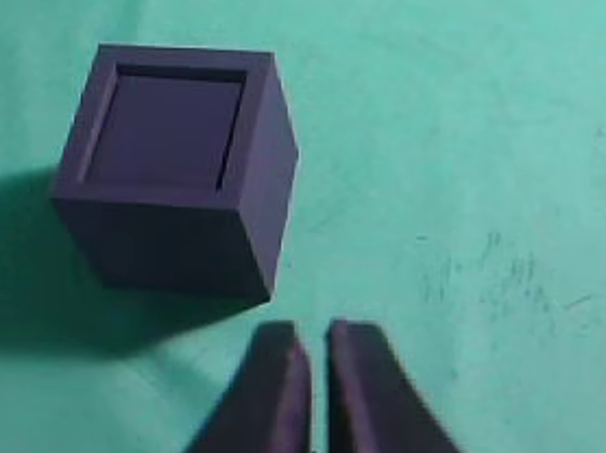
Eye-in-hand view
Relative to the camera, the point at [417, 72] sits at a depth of 54.4 centimetres.
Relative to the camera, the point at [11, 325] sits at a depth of 50.1 centimetres.
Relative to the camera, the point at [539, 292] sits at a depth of 47.7 centimetres.
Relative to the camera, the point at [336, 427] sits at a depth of 9.7 centimetres.
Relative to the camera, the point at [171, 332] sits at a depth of 48.9 centimetres.
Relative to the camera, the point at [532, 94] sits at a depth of 52.7 centimetres.
